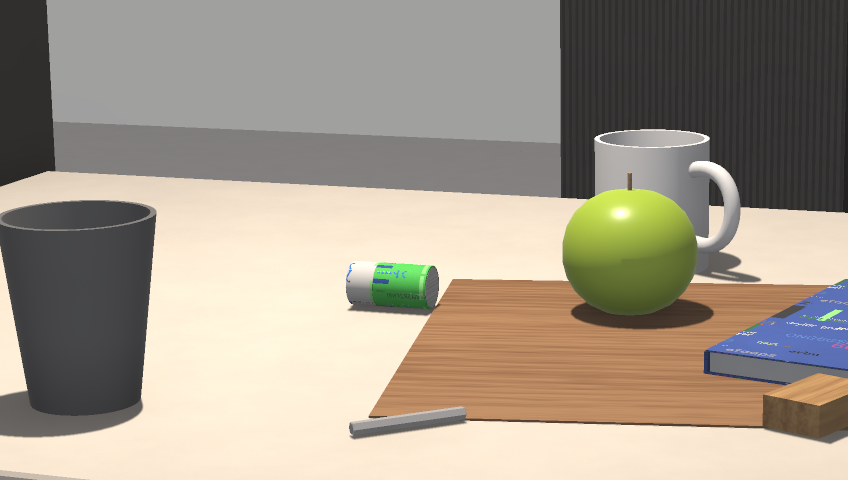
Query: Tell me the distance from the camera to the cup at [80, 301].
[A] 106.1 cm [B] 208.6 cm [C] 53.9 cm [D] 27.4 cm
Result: A
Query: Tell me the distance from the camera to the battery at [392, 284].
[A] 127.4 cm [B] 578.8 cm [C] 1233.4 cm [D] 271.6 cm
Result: A
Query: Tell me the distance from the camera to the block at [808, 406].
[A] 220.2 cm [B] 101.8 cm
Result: B
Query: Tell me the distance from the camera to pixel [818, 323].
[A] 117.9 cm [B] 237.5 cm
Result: A
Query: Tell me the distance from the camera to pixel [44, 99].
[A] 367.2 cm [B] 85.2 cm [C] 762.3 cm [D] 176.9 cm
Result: D
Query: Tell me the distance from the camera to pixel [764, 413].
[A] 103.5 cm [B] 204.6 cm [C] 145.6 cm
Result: A
